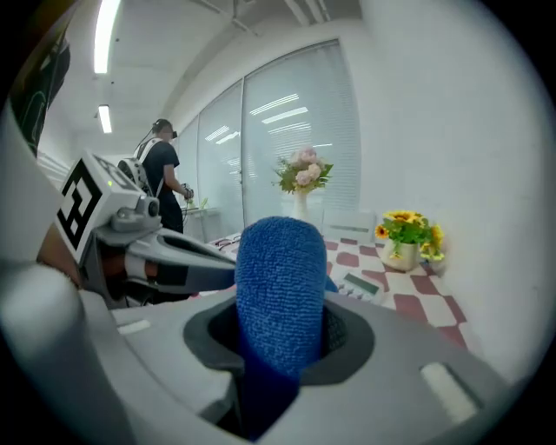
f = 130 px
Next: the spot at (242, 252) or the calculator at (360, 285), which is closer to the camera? spot at (242, 252)
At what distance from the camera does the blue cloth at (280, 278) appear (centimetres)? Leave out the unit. 6.6
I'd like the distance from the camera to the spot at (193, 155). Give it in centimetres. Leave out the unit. 179.9
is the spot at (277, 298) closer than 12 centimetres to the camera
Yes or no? yes
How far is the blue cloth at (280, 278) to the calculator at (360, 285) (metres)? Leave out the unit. 0.239
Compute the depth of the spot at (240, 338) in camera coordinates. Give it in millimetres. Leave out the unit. 63
